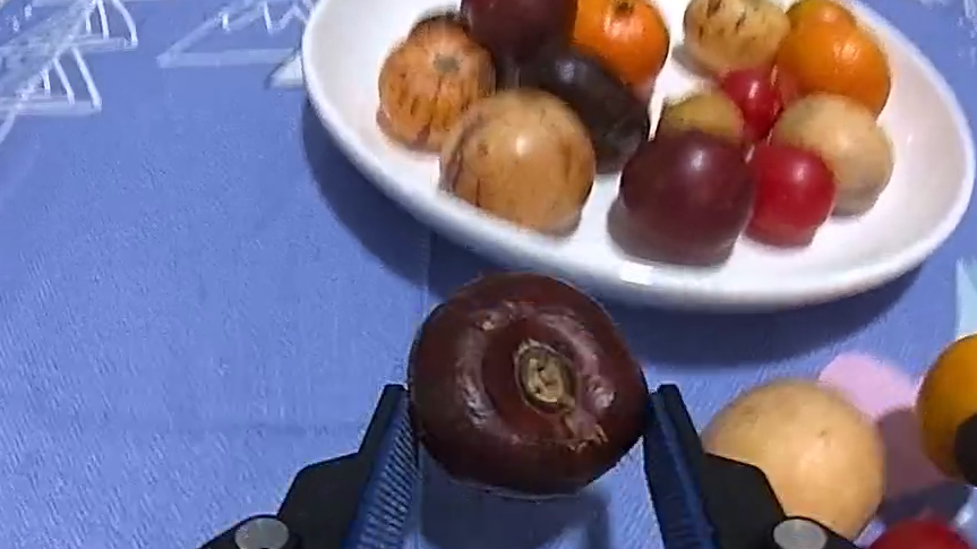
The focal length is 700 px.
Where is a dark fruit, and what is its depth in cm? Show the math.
Position in the image: (523, 379)
Edges: (457, 292), (586, 485)
Span in the image = sqrt((586 - 457)^2 + (485 - 292)^2) = 232 px
Physical span ≈ 4.0 cm
Distance = focal length * physical span / span in the image = 700 * 4.0 / 232 = 12.1 cm
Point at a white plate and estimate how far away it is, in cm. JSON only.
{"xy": [371, 7], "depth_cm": 27.0}
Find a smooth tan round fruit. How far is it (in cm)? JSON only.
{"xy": [819, 451], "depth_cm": 13.6}
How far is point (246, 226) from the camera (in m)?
0.211
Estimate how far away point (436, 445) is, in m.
0.109
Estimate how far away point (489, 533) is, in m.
0.150
